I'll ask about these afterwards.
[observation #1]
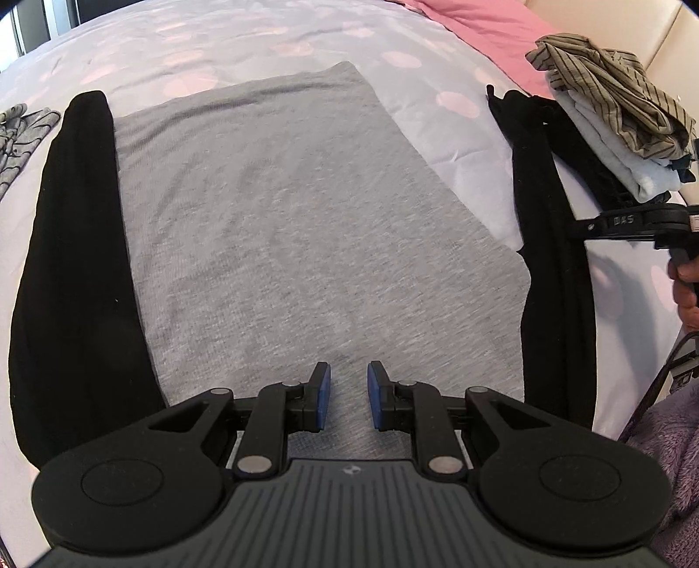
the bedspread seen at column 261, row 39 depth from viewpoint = 0.42 meters
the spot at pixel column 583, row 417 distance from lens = 0.19 meters
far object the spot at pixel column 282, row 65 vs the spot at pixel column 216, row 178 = The spot at pixel column 282, row 65
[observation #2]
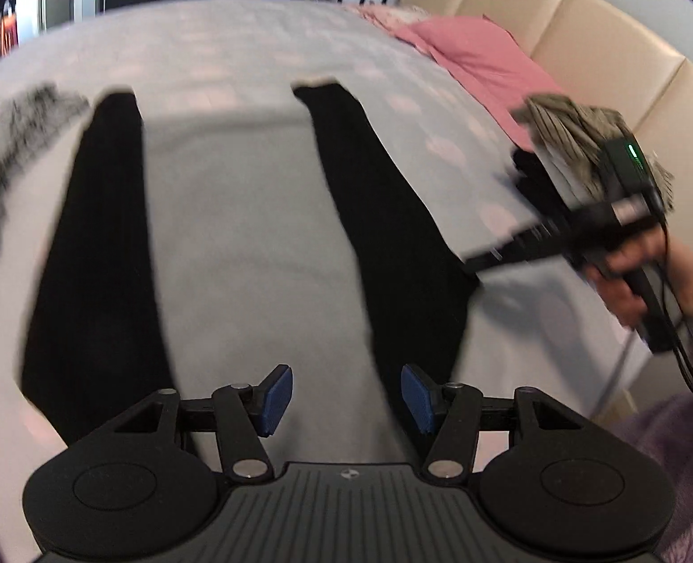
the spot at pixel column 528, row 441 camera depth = 0.06 meters
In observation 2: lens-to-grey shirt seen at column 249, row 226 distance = 0.29 meters
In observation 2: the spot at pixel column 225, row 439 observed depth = 0.07 meters
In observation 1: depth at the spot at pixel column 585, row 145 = 0.32 meters
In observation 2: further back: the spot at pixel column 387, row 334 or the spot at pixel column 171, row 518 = The spot at pixel column 387, row 334
